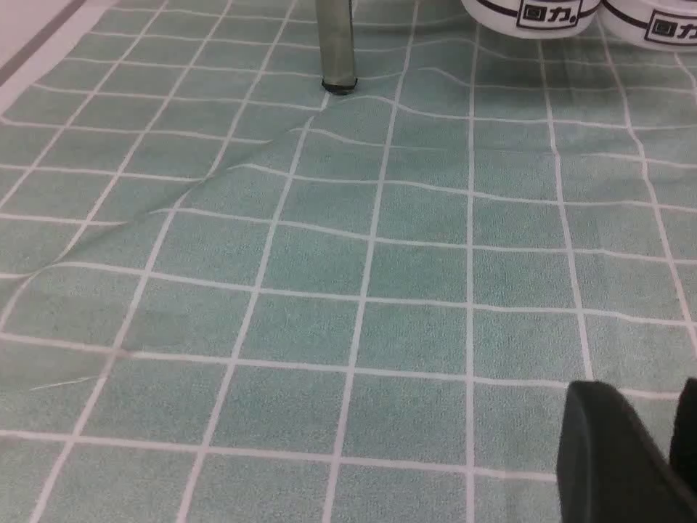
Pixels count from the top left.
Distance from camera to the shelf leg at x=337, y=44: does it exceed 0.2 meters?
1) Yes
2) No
1) Yes
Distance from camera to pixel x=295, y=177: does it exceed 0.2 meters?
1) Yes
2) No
1) Yes
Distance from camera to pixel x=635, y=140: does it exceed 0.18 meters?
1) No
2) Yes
2) Yes
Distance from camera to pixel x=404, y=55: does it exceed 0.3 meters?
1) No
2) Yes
2) Yes
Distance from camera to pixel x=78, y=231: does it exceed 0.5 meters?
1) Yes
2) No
2) No
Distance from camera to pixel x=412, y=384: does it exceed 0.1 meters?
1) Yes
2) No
1) Yes
